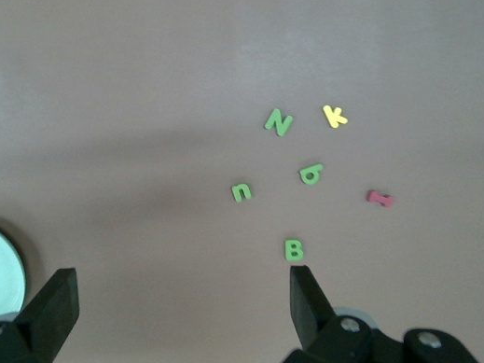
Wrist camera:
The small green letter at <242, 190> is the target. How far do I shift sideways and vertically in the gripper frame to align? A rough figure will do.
Shift 0.06 meters right and 0.06 meters down.
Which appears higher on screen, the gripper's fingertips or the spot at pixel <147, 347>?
In the frame, the gripper's fingertips appear higher than the spot at pixel <147, 347>.
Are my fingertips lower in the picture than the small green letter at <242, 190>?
Yes.
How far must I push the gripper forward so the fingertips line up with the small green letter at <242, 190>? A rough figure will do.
0.36 meters from the fingertips.
